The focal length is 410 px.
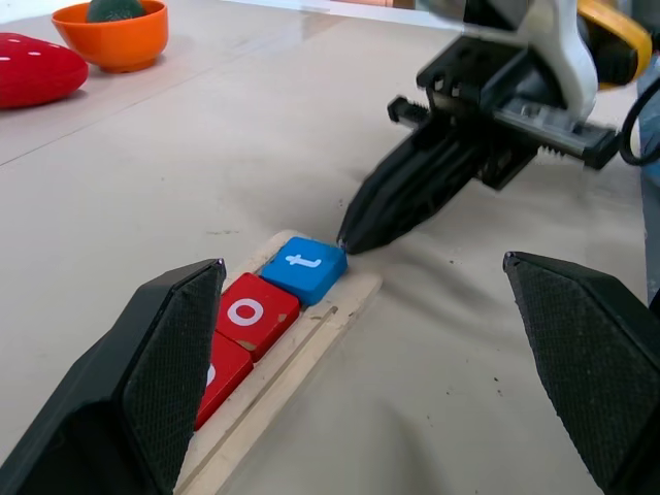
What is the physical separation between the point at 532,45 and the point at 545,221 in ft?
0.337

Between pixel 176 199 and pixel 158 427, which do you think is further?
pixel 176 199

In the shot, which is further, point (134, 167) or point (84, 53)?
point (84, 53)

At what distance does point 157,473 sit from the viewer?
0.212ft

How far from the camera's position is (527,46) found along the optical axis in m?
0.157

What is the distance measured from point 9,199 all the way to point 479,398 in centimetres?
28.2

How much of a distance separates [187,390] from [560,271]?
78mm

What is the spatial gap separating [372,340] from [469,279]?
59mm

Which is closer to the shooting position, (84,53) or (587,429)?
(587,429)

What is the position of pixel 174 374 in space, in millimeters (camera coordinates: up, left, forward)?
(-22, 28, 72)

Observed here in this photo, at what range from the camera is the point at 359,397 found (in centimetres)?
15.0

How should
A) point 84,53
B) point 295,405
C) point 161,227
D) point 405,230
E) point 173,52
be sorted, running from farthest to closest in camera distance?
1. point 173,52
2. point 84,53
3. point 161,227
4. point 405,230
5. point 295,405

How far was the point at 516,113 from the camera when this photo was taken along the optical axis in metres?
0.154

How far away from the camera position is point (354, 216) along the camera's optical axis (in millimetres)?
184

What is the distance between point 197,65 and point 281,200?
0.277 metres

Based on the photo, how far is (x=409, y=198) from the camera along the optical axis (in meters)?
0.174

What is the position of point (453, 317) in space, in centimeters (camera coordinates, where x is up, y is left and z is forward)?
(-3.0, -5.3, 17.7)

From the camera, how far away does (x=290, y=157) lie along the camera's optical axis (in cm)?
27.7

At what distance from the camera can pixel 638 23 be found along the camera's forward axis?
167 millimetres

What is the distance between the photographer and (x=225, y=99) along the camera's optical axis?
14.13 inches

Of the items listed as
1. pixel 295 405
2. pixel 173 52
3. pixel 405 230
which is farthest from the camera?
pixel 173 52

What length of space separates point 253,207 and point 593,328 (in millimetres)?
193

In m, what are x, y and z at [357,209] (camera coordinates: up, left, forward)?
(0.018, -0.012, 0.183)
